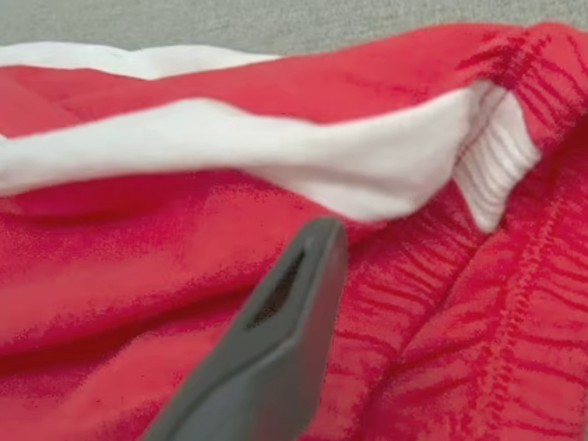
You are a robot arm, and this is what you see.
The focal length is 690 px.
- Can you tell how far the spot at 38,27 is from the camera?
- 30.7 cm
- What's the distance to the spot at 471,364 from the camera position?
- 11.9 cm
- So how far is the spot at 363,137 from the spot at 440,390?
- 4.6 cm
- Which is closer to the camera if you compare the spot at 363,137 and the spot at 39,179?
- The spot at 363,137
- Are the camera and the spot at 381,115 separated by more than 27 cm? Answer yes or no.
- No
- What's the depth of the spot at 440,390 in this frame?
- 11.8 cm
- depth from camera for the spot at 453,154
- 11.7 cm
